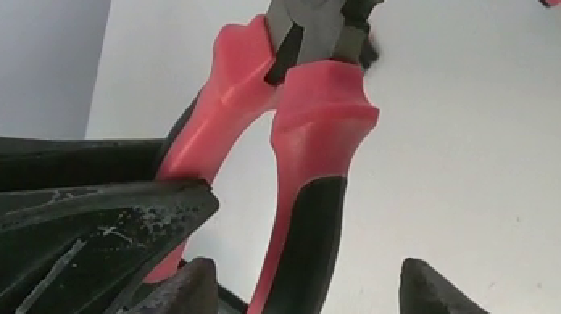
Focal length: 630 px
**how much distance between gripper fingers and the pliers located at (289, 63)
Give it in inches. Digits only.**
2.0

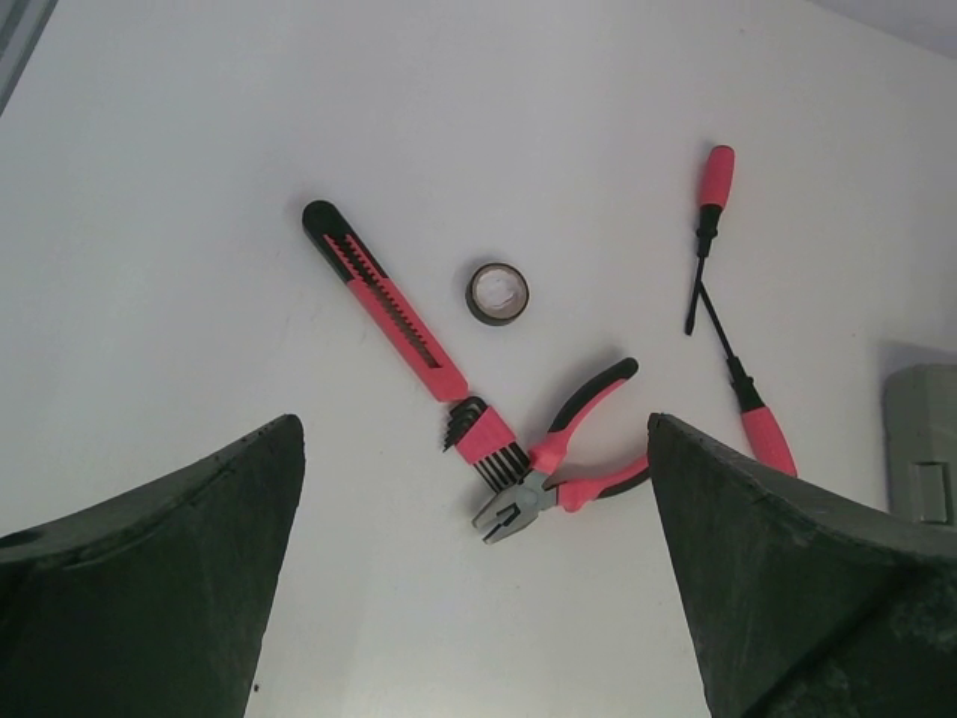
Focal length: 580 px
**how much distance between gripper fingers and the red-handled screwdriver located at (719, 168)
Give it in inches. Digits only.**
16.0

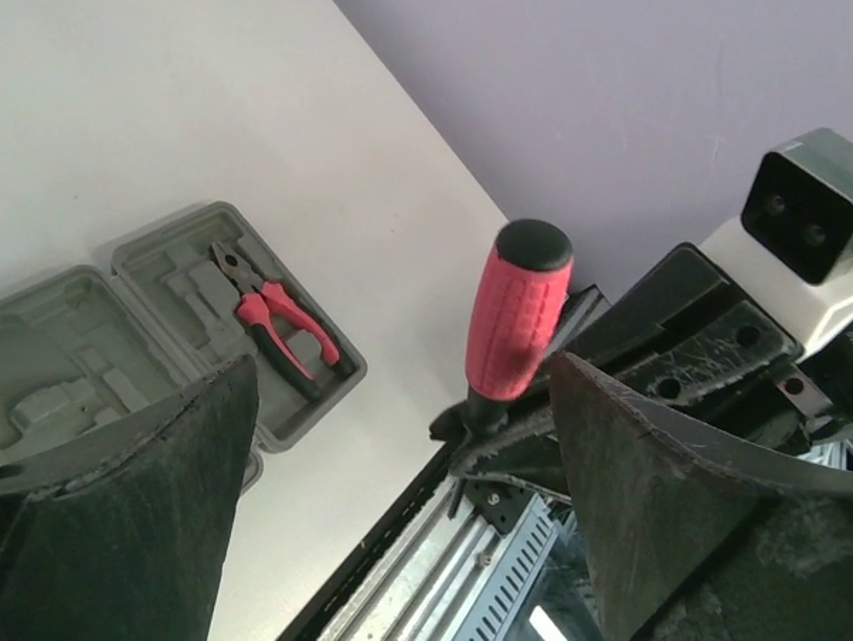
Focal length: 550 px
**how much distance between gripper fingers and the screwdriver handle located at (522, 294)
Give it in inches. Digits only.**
1.5

